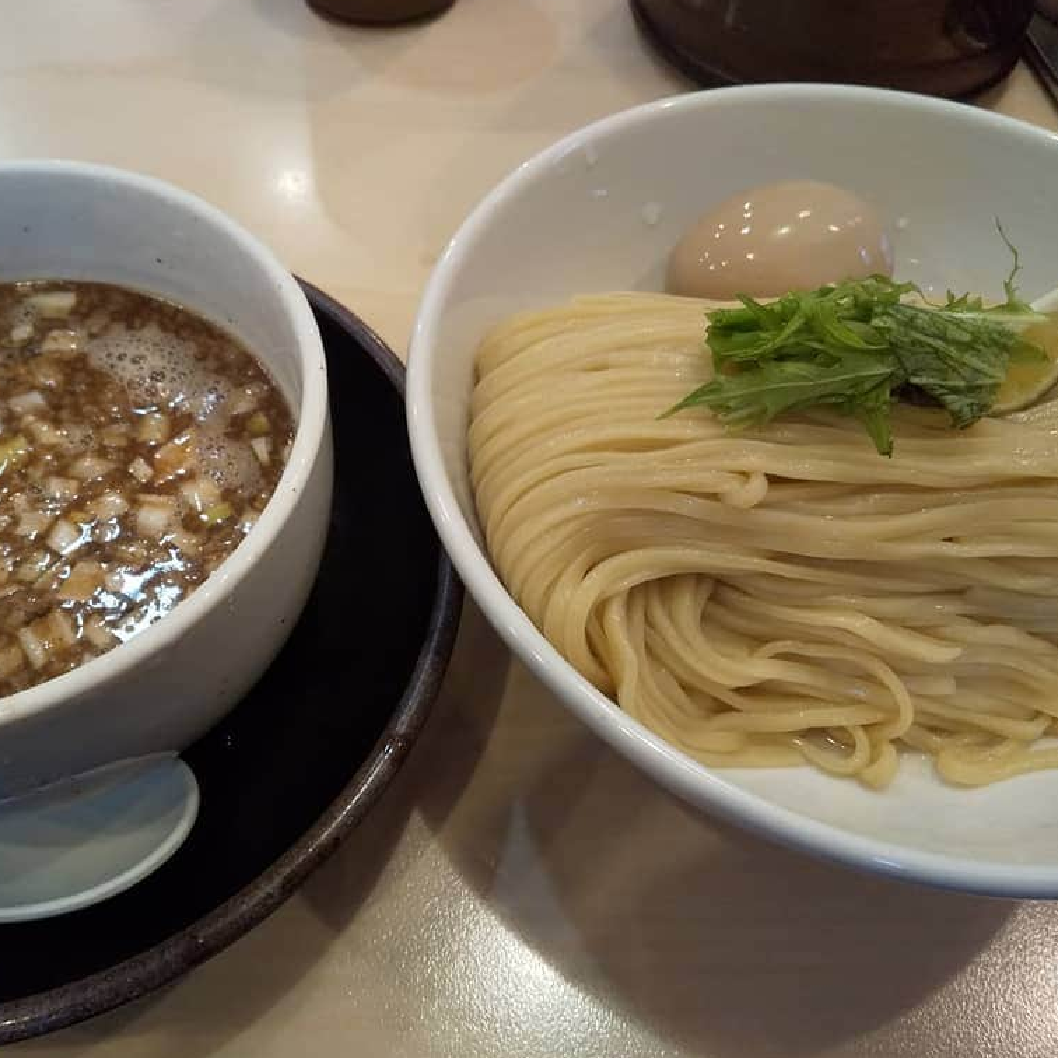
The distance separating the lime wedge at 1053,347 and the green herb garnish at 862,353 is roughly 5.1 cm.
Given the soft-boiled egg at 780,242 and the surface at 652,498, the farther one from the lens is the soft-boiled egg at 780,242.
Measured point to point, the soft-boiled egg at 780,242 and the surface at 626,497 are 10.0 cm apart.
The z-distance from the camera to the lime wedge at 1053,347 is 30.7 cm.
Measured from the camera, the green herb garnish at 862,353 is 29.1 cm away.
